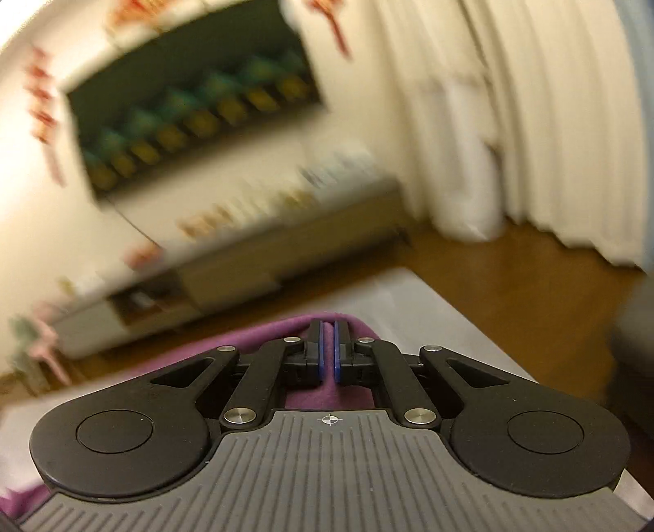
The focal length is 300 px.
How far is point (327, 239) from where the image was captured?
1.426 m

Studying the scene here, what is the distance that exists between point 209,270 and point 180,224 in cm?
48.4

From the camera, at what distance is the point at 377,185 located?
55.06 inches

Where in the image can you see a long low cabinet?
(229,278)

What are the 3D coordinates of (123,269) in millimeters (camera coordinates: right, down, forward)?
(-1176, 36, 1403)

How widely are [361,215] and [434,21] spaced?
3.486ft

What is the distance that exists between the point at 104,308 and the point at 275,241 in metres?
1.045

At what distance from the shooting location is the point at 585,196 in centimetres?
101.8

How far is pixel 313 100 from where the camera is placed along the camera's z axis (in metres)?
1.434

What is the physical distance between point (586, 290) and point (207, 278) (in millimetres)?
1680

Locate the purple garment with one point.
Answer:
(260, 339)

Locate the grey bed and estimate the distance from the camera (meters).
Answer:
[429,303], 0.438 meters

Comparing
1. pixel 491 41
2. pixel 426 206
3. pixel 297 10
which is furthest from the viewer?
pixel 426 206

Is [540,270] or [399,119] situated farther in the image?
[399,119]

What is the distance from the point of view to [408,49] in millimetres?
1212

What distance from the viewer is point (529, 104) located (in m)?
1.078

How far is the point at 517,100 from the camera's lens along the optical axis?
3.694ft

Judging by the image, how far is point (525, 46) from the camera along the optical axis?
89.2 centimetres

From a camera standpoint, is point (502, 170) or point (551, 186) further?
point (502, 170)

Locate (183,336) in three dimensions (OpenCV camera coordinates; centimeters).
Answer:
(-82.6, 40.3, 148.5)
